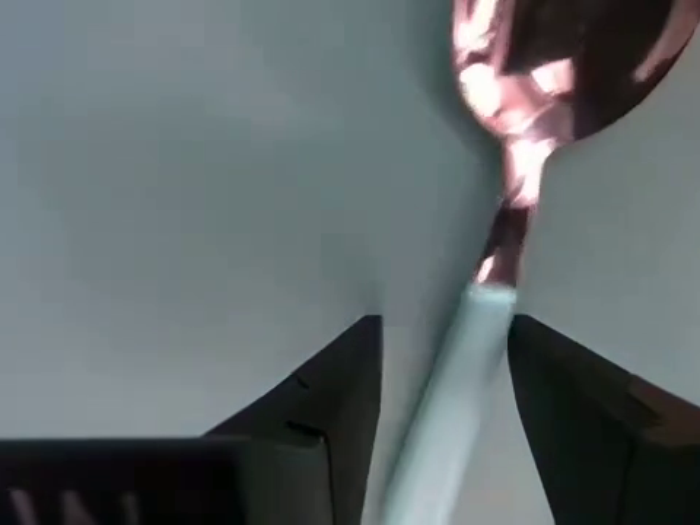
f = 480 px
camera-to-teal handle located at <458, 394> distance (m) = 0.112
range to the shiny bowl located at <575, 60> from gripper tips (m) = 0.062
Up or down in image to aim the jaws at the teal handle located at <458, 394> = down
